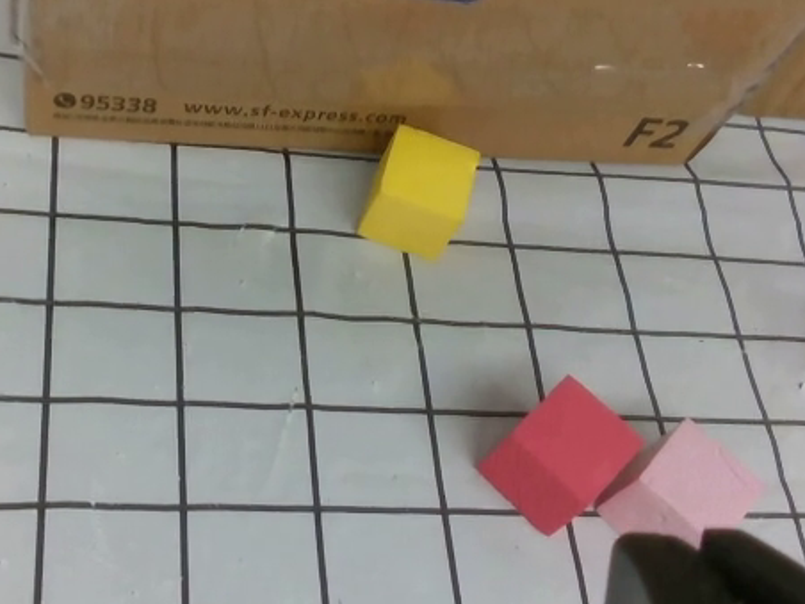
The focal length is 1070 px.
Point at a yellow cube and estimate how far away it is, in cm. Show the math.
Pixel: (424, 180)
Opposite edges: (402, 248), (440, 137)
Size in the image = sqrt((440 - 402)^2 + (248 - 137)^2) = 117 px
Physical size ≈ 4.7 cm
Depth = focal length * physical size / size in the image = 1070 * 4.7 / 117 = 43.0 cm
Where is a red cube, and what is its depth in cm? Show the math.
Pixel: (570, 448)
Opposite edges: (514, 505), (609, 409)
Size in the image = sqrt((609 - 514)^2 + (505 - 409)^2) = 135 px
Physical size ≈ 4.9 cm
Depth = focal length * physical size / size in the image = 1070 * 4.9 / 135 = 38.8 cm
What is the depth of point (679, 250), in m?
0.481
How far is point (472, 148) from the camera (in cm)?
47.0
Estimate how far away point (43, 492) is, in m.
0.367
